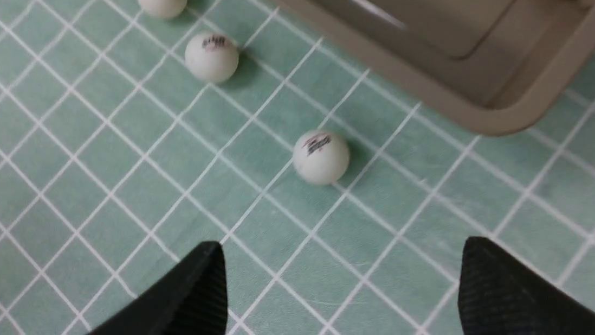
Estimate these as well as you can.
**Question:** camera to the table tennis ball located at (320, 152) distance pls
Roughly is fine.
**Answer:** 13 in

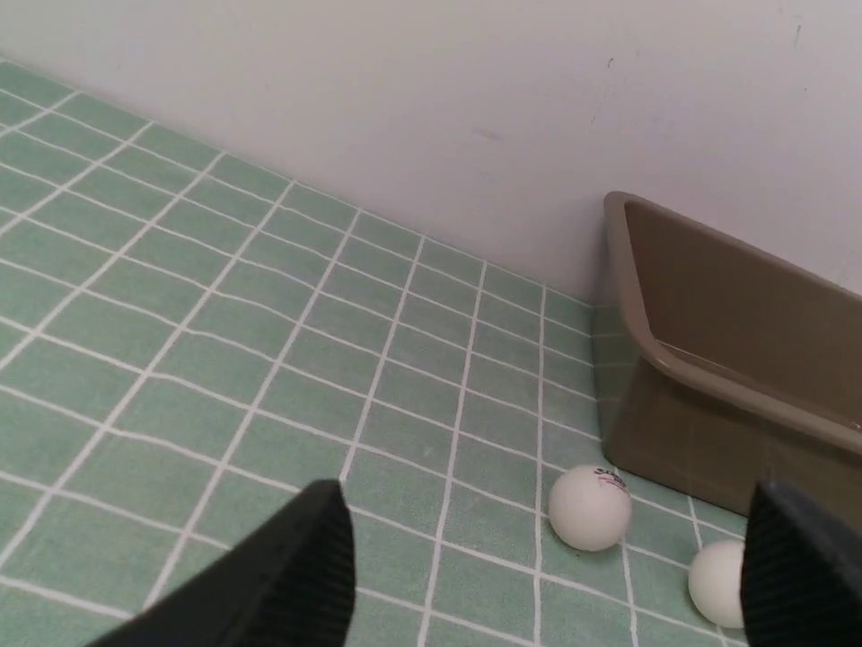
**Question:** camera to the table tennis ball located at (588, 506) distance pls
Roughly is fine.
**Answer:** 15 in

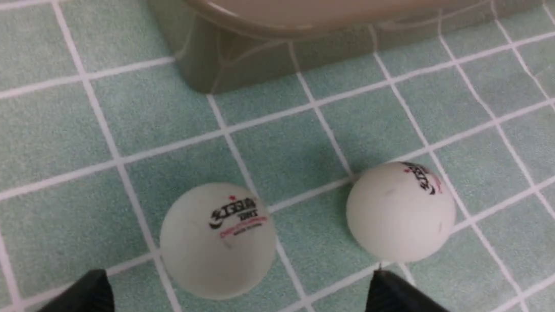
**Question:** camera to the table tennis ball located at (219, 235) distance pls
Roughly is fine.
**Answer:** 6 in

